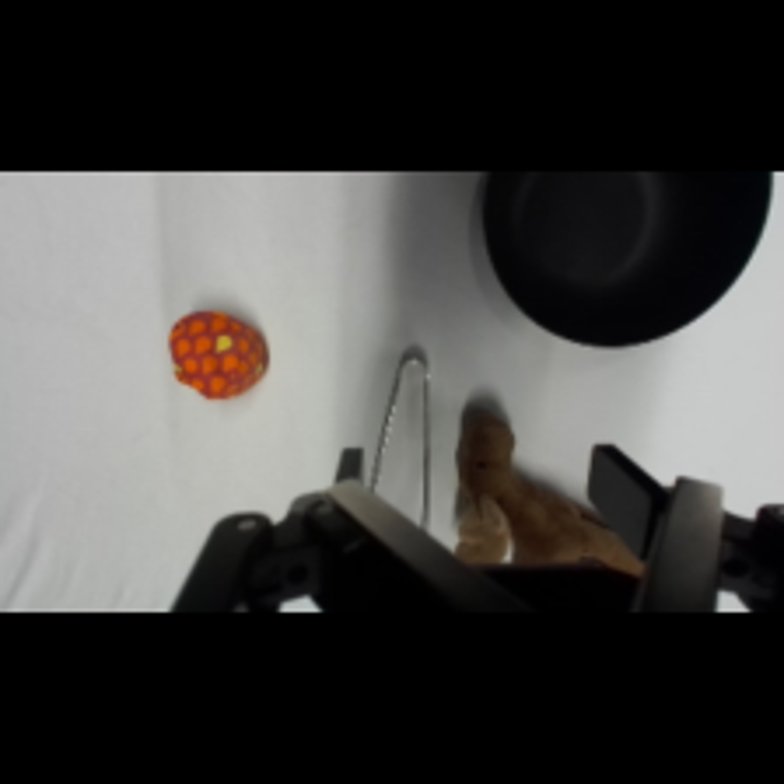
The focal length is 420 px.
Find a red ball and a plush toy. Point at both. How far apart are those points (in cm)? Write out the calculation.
Red ball: pixel (218, 355), depth ~ 30.8 cm
Plush toy: pixel (516, 516), depth ~ 32.9 cm
Difference in the image plane ~ 25.5 cm
Depth difference = 32.9 - 30.8 = 2.1 cm
Straight-line distance = sqrt(difference in the image plane**2 + depth difference**2) = sqrt(25.5**2 + 2.1**2) = 25.6 cm
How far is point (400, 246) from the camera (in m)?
0.331
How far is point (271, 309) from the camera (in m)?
0.345
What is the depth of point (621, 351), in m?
0.348
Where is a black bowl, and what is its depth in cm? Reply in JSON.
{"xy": [621, 253], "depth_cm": 32.3}
